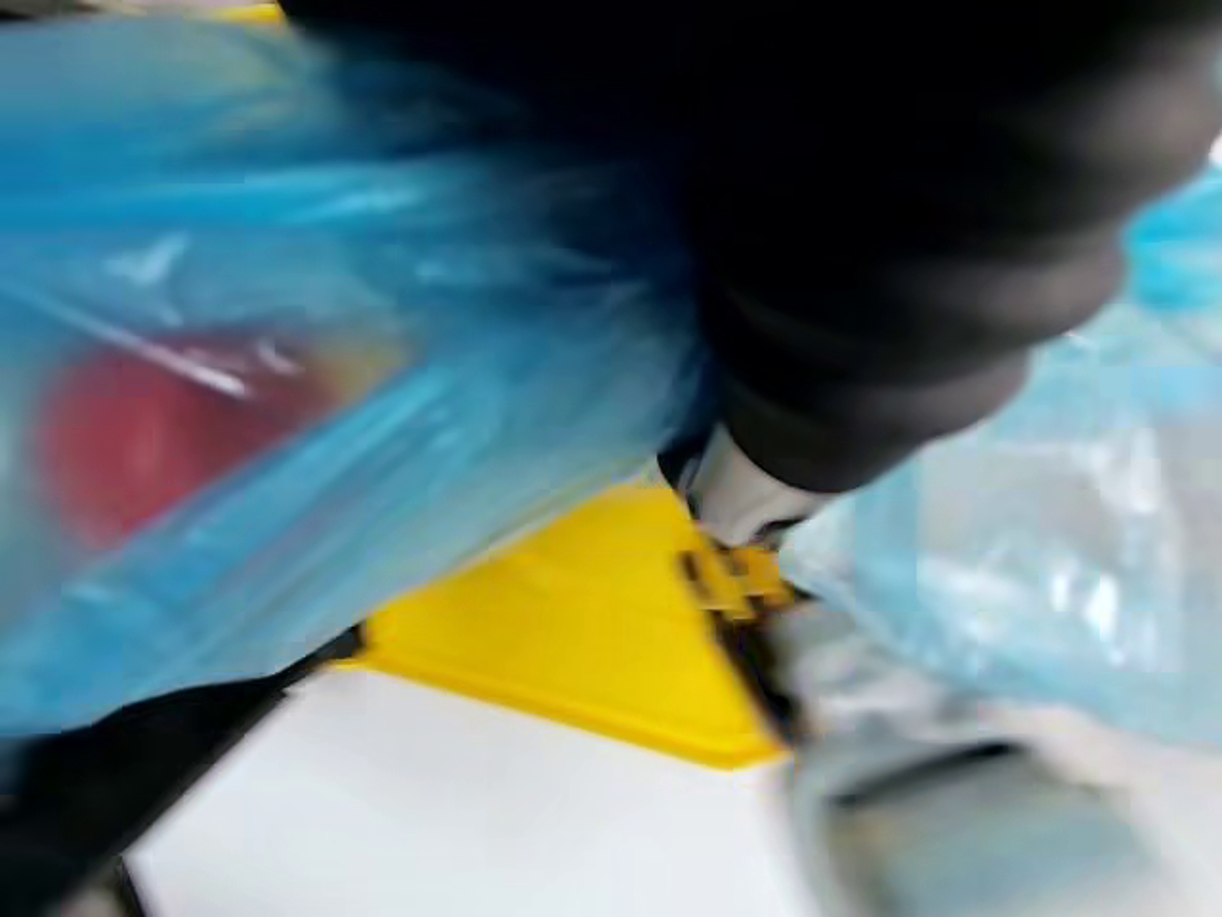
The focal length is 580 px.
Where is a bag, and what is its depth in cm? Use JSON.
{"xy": [340, 323], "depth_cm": 6.8}
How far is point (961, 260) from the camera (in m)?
0.050
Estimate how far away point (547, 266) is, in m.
0.074
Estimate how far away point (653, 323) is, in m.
0.082
